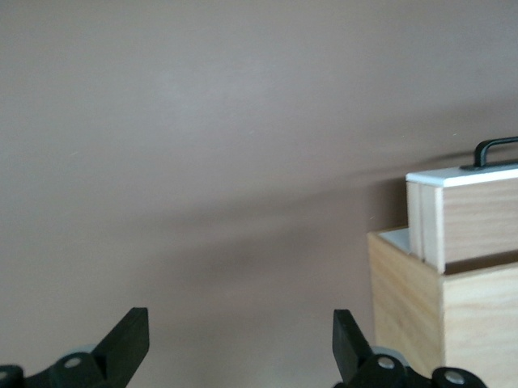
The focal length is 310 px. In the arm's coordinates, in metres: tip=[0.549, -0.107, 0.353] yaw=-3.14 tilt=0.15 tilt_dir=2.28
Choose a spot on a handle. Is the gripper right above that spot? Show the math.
Handle: pixel (481, 151)
Where the gripper would land: (233, 191)
Offset right in the picture ≈ 0.336 m
Offset up in the picture ≈ 0.066 m
Picture right, in the arm's axes = (cos(yaw), sin(yaw)) = (cos(-3.14), sin(-3.14)) = (-1.000, -0.002)
Picture up, in the arm's axes = (-sin(yaw), cos(yaw)) = (0.002, -1.000)
Move = offset right × picture right + offset up × picture up = 0.336 × (-1.000, -0.002) + 0.066 × (0.002, -1.000) = (-0.336, -0.067) m
Goal = tip + move = (0.549, -0.107) + (-0.336, -0.067) = (0.213, -0.174) m
Length of the move = √((-0.336)² + (-0.067)²) = 0.343 m
Lined up (within 0.02 m)? 0.343 ≥ 0.02, so no
